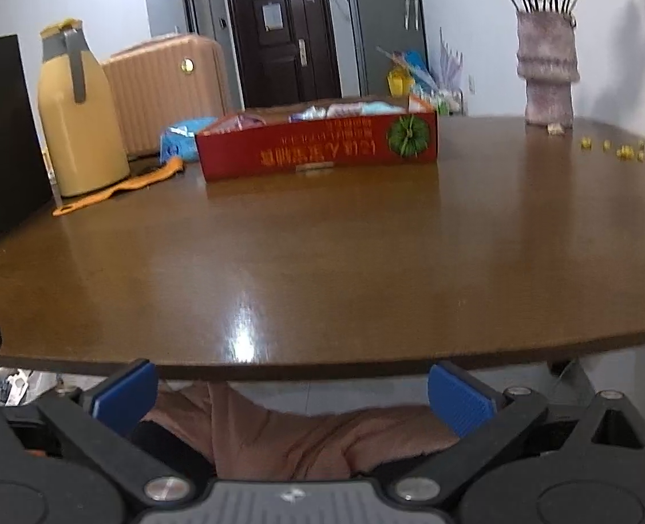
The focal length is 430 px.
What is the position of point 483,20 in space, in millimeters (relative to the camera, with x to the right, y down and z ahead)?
(736, -1075, 1588)

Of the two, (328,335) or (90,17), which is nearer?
(328,335)

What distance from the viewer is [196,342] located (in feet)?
0.811

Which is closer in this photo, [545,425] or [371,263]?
[545,425]

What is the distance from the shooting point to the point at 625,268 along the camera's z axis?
0.860ft

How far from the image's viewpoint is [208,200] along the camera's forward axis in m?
0.502

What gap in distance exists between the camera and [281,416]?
445 mm

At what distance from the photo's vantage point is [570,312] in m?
0.230

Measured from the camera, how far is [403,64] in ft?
8.525

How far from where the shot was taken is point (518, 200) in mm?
398

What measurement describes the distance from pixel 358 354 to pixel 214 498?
0.176 m

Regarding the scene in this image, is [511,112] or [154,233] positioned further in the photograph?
[511,112]

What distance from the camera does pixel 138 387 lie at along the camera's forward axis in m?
0.105

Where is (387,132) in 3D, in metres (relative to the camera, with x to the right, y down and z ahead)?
(0.084, -0.165, 0.525)

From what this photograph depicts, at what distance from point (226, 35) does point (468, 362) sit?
505.1 cm

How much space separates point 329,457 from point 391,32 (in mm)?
3220

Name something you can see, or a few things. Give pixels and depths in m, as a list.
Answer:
- red cardboard box [322,152]: 0.545 m
- blue soft pack [177,143]: 0.713 m
- brown table [351,252]: 0.333 m

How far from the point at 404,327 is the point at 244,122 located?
0.497 metres
